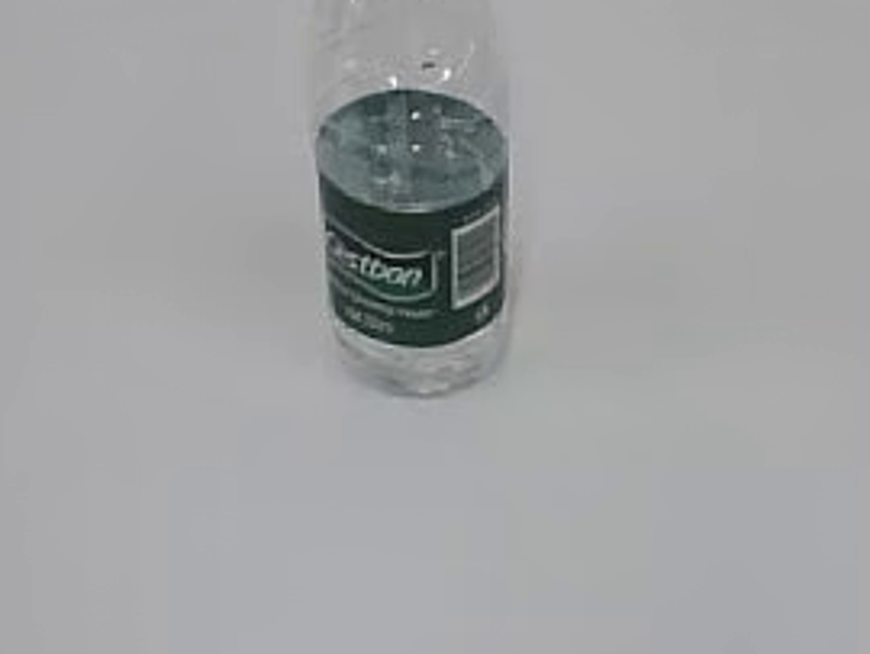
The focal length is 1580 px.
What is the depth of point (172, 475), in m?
0.49
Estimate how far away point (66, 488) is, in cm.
48.1
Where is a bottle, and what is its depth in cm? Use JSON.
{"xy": [410, 156], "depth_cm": 44.3}
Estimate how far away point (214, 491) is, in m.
0.49
